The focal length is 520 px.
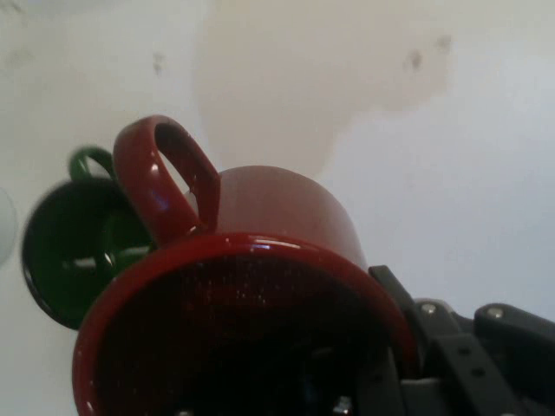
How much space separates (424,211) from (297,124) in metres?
0.104

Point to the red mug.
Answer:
[251,295]

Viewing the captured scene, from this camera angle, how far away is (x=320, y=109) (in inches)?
14.11

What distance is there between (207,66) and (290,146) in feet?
0.276

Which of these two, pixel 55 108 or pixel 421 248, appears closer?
pixel 421 248

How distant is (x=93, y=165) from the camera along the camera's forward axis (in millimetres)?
358

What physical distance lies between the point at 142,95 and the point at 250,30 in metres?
0.092

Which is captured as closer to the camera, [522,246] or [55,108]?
[522,246]

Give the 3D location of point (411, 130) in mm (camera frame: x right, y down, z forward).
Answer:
(88, -51, 346)

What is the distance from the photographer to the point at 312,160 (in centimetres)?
36.0

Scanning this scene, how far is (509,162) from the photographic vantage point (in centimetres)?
33.4

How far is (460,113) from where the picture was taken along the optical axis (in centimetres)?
33.9

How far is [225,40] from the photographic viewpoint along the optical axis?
1.220ft

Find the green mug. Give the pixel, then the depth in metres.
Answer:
[73, 251], 0.362 metres

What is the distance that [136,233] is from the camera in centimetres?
38.9

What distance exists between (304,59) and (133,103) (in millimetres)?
130

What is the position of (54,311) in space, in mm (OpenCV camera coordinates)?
(-138, 65, 327)

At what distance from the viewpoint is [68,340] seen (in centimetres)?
40.3
